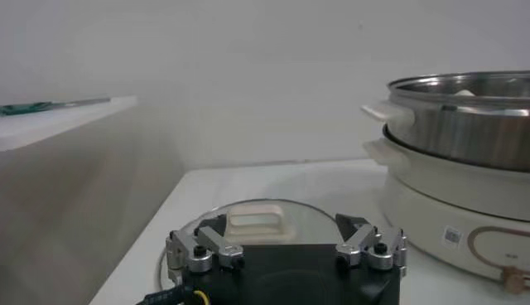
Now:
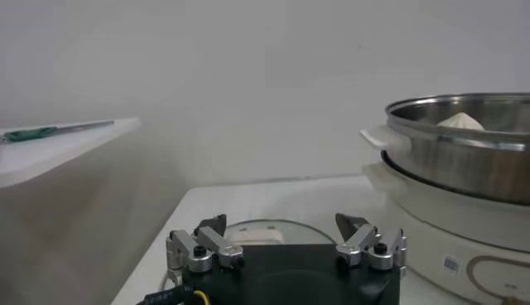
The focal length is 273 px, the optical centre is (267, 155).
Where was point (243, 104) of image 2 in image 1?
[242, 85]
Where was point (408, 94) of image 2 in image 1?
[408, 74]
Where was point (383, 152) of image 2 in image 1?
[385, 127]
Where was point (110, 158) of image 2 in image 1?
[107, 139]
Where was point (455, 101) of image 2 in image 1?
[458, 80]
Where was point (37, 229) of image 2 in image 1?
[33, 211]
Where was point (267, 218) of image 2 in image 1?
[267, 197]
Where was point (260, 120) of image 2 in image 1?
[259, 101]
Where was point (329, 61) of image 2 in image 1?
[330, 41]
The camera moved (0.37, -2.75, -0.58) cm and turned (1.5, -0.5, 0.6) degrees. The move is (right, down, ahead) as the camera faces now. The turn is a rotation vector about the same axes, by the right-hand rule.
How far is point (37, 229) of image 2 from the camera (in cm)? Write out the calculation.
In image 1: (33, 211)
Lens distortion: small
Corrected for the turn = (33, 211) rotated by (-1.5, 0.5, -0.6) degrees = (36, 220)
Parallax in y = 220 - 229 = -9 px, too small to triangulate
Estimated depth ≈ 79.8 cm
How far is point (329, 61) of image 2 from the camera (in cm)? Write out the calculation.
In image 1: (330, 41)
Lens distortion: small
Corrected for the turn = (330, 41) rotated by (-1.5, 0.5, -0.6) degrees = (331, 48)
Parallax in y = 48 - 61 = -13 px
Pixels from centre = 48 - 155 = -107 px
Depth = (focal length × move down - pixels from centre × move ahead) / parallax = (273 × (-2.75) - (-107) × (-0.58)) / (-13) = (-750.75 - 62.06) / (-13) = -812.81 / (-13) = 62.5 cm
